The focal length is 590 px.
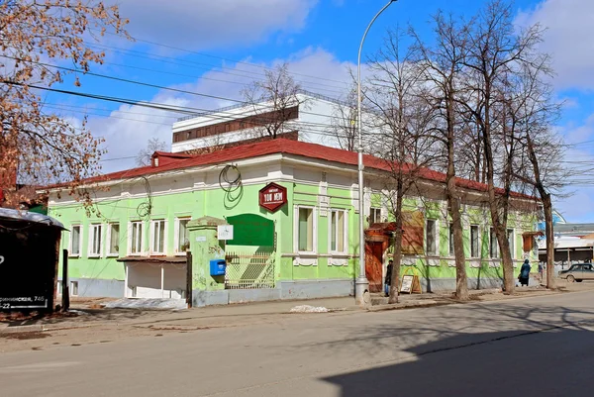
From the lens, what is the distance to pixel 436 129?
75.9 ft

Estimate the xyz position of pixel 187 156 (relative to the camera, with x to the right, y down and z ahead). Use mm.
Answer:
(-5819, -2212, 31375)

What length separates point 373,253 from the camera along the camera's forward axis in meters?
27.2

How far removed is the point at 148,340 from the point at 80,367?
3812mm

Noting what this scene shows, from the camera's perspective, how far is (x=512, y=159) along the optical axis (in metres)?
27.9

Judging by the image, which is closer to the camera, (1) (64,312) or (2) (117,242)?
(1) (64,312)

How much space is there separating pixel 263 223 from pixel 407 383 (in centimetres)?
1532

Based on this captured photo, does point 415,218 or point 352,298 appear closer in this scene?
point 352,298

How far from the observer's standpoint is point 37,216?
16.7 metres

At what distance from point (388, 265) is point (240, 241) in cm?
675

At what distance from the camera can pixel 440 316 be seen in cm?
1666

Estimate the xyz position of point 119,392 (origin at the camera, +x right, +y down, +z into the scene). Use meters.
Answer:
(-2.23, 2.43, 7.39)

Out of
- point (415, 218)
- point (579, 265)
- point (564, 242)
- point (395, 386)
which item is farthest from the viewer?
point (564, 242)

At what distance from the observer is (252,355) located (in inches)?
404

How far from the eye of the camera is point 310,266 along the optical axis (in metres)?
24.1

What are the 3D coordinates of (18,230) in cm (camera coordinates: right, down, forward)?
(-766, 87, 1620)

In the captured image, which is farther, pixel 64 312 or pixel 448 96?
pixel 448 96

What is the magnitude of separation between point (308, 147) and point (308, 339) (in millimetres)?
15464

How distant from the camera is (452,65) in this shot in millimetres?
24016

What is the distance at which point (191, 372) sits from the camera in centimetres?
870

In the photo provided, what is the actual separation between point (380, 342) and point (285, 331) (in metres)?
3.21

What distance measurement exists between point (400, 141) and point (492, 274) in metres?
16.3

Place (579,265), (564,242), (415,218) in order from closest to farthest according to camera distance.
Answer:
(415,218), (579,265), (564,242)
